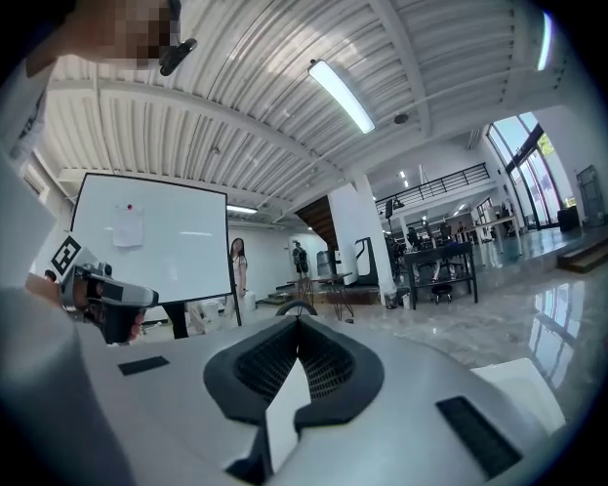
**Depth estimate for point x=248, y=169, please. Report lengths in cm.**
About 257.9 cm.

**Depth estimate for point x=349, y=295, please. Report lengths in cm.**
About 299.8 cm.

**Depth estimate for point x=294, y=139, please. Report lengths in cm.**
About 207.6 cm.

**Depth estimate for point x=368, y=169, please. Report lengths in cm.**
About 275.3 cm.

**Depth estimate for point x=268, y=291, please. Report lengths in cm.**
About 490.9 cm.

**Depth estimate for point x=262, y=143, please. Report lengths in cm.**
About 205.0 cm.

